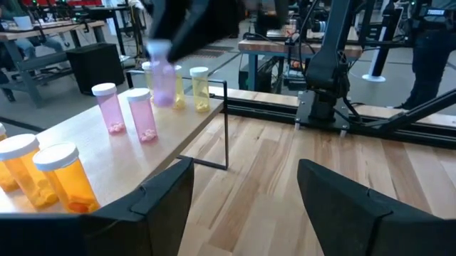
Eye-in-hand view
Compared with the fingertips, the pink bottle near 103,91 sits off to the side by sixteen centimetres to the left.
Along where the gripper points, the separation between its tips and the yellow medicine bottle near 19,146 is six centimetres.
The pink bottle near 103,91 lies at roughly twenty-seven centimetres from the camera.
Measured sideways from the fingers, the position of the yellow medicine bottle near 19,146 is seventeen centimetres to the left.
